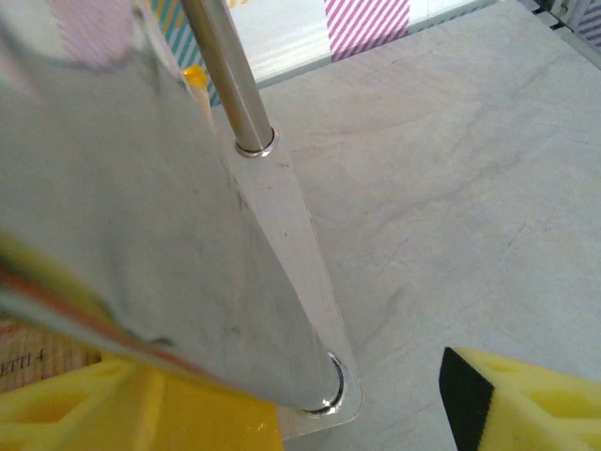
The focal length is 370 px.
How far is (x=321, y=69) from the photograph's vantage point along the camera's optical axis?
14.75 inches

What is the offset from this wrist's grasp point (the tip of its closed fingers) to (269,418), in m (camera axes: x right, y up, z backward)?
(-0.012, -0.042, -0.055)

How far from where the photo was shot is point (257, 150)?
0.796ft

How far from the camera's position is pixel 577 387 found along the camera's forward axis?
0.068 m

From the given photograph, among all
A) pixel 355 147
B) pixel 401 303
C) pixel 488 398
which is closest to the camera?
pixel 488 398

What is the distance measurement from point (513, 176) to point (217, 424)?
10.52 inches

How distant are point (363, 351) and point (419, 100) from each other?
0.747 ft

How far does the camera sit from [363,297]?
257 millimetres

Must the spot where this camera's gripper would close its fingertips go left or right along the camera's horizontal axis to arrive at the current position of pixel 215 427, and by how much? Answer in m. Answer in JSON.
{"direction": "left", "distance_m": 0.033}

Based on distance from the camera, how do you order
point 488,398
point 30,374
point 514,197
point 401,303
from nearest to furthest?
point 488,398 → point 30,374 → point 401,303 → point 514,197

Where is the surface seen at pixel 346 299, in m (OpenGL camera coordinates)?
(0.035, -0.051, -0.259)

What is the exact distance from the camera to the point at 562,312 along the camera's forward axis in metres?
0.231

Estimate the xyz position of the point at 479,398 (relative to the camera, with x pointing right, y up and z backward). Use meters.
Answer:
(0.036, -0.034, -0.072)

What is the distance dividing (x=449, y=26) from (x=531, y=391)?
400 millimetres

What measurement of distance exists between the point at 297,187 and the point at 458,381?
0.542 feet

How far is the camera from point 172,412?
14.4cm

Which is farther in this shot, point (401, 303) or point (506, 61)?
point (506, 61)

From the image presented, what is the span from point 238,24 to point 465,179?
9.39 inches

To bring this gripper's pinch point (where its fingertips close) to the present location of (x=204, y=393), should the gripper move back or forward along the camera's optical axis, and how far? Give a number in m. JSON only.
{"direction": "forward", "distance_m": 0.055}

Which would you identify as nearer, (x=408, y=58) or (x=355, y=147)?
(x=355, y=147)

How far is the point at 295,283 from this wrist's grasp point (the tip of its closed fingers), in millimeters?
110

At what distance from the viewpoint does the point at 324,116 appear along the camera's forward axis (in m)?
0.344

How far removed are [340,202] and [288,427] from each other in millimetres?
176

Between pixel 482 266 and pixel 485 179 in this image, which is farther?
pixel 485 179

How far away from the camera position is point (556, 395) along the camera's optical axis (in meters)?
0.069

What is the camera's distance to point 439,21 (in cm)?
38.4

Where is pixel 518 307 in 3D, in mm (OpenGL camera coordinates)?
(144, -52, -236)
